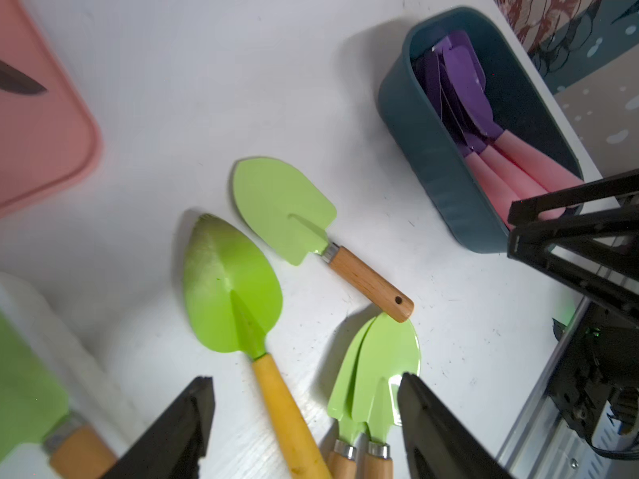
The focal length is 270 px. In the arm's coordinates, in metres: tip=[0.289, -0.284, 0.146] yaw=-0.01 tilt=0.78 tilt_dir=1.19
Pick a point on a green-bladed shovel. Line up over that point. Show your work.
Green-bladed shovel: pixel (233, 293)
Spot straight below the gripper: (252, 342)
Error right in the picture ≈ -0.017 m
Error up in the picture ≈ 0.035 m
Picture right, in the arm's axes = (cos(yaw), sin(yaw)) = (cos(-0.01), sin(-0.01)) = (1.000, -0.010)
Picture up, in the arm's axes = (-sin(yaw), cos(yaw)) = (0.010, 1.000)
Move = error right · picture right + error up · picture up = -0.017 · (1.000, -0.010) + 0.035 · (0.010, 1.000) = (-0.017, 0.035) m
Target = tip + move = (0.289, -0.284) + (-0.017, 0.035) = (0.272, -0.249) m
Length of the move = √((-0.017)² + 0.035²) = 0.039 m
Lined up already (within 0.02 m)? 0.039 ≥ 0.02, so no
